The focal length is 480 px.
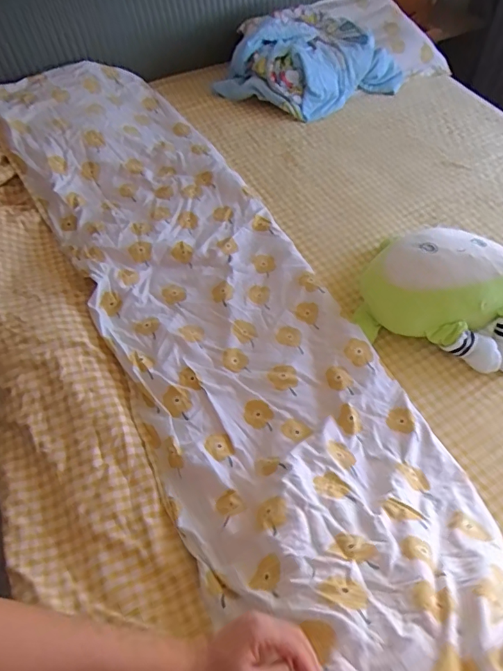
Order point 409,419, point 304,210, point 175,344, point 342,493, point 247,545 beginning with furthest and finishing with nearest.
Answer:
1. point 304,210
2. point 175,344
3. point 409,419
4. point 342,493
5. point 247,545

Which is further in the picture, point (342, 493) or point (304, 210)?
point (304, 210)

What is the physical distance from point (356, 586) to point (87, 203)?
1102 millimetres

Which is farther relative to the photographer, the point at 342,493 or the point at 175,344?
the point at 175,344

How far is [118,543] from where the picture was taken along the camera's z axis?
0.751 m

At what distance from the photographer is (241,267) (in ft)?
3.760

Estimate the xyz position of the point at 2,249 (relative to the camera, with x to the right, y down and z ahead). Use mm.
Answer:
(-585, -203, 1130)

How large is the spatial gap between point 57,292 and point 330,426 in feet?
2.182

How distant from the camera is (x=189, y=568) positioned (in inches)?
28.72

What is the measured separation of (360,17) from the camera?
1741 millimetres

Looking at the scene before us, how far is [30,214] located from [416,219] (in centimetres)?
100.0

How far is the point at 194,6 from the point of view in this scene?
1855mm

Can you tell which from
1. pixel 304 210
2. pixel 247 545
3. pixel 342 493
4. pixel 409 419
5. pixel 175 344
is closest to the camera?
pixel 247 545

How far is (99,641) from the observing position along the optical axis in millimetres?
387

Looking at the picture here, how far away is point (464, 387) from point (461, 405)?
0.044m

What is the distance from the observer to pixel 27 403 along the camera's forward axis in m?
0.884

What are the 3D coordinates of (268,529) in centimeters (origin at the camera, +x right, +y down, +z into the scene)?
(2.4, 27.4, 66.9)

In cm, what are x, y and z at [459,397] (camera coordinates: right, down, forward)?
(42.0, 12.5, 95.7)

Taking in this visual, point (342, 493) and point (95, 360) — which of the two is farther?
point (95, 360)

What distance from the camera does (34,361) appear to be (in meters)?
0.925

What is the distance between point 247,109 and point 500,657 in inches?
61.91

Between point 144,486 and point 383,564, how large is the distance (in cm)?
42.3

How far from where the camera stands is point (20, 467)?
2.807ft
